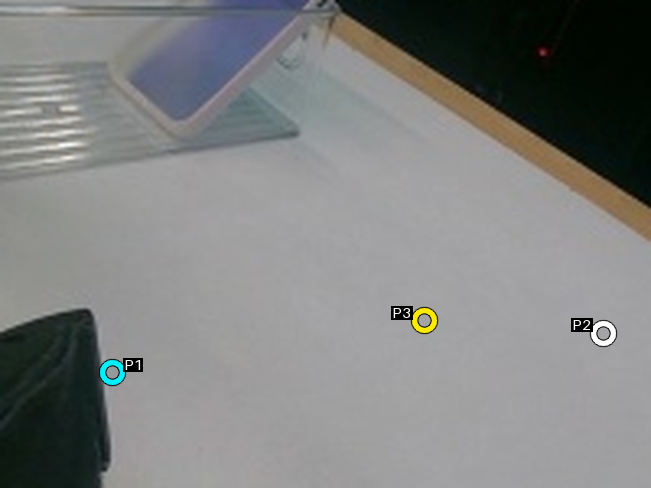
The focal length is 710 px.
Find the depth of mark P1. 9.3 inches
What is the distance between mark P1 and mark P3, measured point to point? 5.2 inches
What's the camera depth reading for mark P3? 12.0 inches
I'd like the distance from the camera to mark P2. 13.1 inches
